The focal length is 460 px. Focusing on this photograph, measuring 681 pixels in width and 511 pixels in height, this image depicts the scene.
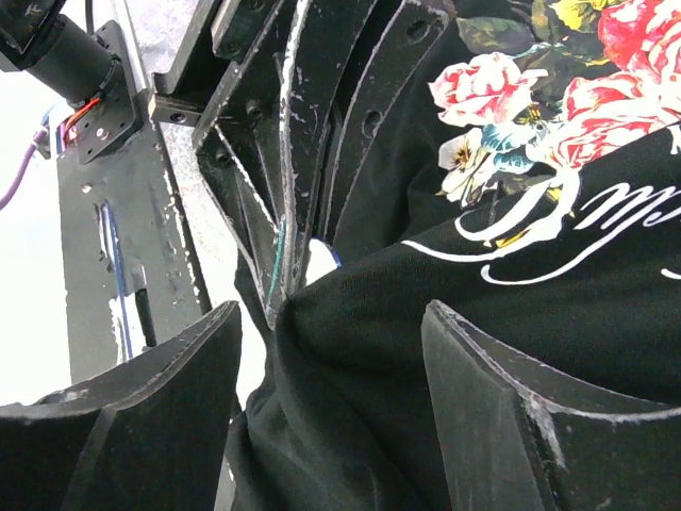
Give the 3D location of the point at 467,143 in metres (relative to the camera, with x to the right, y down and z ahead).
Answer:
(0.069, -0.061, 0.249)

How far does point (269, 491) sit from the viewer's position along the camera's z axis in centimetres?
21.5

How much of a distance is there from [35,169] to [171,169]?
0.202 meters

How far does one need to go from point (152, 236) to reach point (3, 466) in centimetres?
31.1

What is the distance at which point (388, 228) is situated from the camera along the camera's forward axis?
250 millimetres

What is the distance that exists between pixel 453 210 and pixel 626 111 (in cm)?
9.3

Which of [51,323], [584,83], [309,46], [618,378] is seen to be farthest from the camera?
[51,323]

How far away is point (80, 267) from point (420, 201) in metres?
0.275

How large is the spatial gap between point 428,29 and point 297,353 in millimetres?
115

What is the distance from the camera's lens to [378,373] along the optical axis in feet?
0.521

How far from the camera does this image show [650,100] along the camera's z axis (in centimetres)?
21.7

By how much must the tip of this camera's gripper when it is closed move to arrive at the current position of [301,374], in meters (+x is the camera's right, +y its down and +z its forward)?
(-0.010, 0.023, 0.006)

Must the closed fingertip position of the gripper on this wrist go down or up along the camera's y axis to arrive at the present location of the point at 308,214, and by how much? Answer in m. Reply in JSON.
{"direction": "up", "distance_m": 0.031}

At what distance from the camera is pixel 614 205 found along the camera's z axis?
0.144 m

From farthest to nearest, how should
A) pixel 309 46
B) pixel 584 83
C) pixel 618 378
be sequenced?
pixel 584 83
pixel 618 378
pixel 309 46

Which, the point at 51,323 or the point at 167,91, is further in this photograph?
the point at 51,323

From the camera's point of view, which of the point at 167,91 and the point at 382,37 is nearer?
the point at 382,37

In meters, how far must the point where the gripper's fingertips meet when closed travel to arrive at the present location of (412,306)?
0.027

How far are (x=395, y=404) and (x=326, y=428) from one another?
0.084ft

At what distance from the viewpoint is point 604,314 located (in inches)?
6.23

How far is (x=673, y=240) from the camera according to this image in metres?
0.154

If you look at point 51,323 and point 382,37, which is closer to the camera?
point 382,37

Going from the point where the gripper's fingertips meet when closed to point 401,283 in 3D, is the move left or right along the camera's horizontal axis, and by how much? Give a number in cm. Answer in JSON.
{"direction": "right", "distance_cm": 2.3}

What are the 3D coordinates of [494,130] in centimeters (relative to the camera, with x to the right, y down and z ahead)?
(8.2, -6.6, 24.5)

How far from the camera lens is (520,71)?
24.8cm

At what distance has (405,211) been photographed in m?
0.253

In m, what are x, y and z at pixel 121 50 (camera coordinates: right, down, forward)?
(-0.222, -0.208, 0.462)
